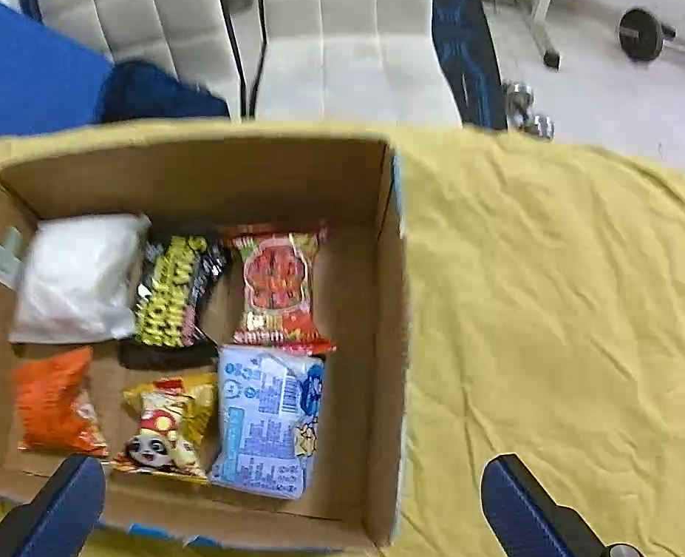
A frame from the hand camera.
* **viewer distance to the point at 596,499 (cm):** 31
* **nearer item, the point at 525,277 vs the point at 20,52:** point at 525,277
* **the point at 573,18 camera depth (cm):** 175
